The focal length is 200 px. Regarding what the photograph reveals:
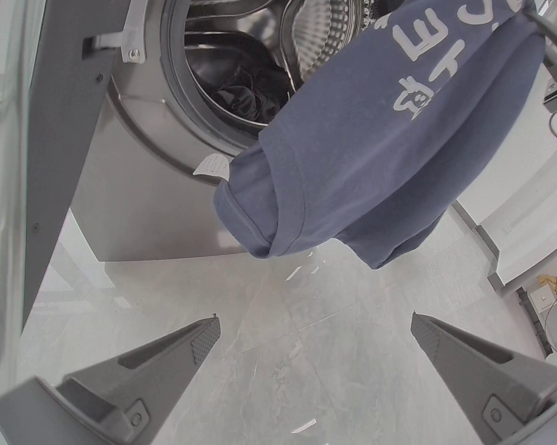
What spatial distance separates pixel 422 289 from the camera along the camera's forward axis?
0.72 m

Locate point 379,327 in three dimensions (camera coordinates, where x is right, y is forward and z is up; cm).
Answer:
(29.9, 53.4, -32.9)

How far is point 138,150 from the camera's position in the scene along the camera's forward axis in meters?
0.22

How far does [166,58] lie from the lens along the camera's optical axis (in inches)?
6.21

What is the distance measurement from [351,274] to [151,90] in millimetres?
668

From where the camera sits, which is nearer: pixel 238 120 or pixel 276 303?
pixel 238 120

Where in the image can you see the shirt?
(382, 144)

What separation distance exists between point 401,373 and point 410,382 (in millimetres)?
50

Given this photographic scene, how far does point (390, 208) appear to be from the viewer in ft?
0.62

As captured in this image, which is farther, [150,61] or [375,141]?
[150,61]

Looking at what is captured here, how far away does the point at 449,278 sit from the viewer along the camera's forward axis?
87.2cm

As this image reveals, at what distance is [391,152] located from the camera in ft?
0.43

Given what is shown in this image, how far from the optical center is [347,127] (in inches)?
4.77

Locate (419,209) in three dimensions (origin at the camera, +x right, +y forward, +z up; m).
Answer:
(0.133, 0.165, 0.012)

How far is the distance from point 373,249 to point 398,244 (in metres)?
0.03

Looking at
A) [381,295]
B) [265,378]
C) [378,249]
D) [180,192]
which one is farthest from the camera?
[381,295]

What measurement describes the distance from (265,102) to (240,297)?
1.387ft

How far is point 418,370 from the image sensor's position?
46.2 centimetres
